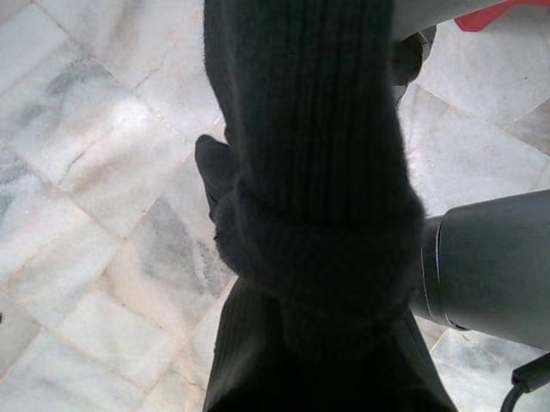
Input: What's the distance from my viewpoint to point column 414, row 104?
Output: approx. 0.730 metres
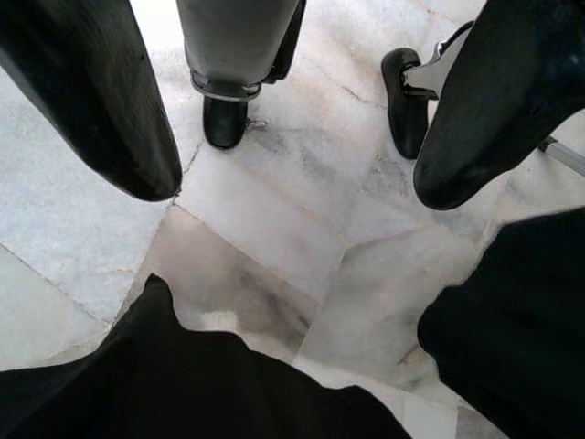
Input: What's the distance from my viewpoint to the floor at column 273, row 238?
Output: approx. 0.614 metres
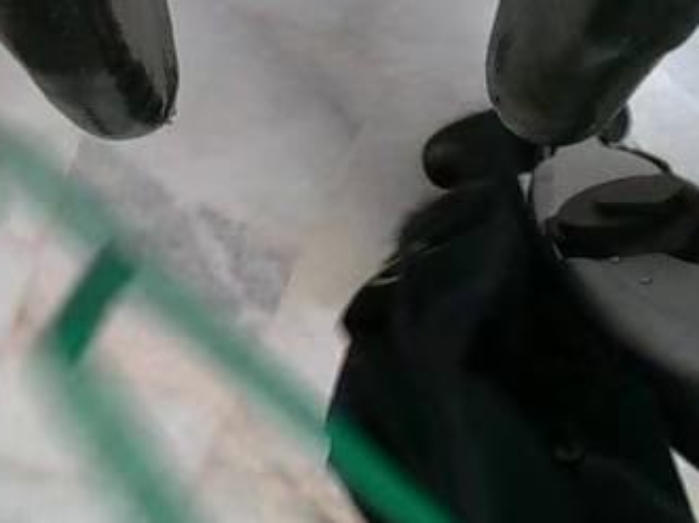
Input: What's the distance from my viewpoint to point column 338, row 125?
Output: approx. 0.745 metres
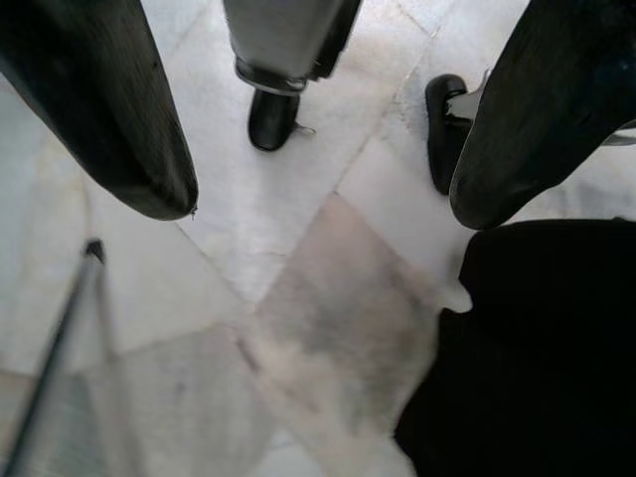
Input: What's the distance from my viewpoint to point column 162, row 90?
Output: approx. 0.077 metres
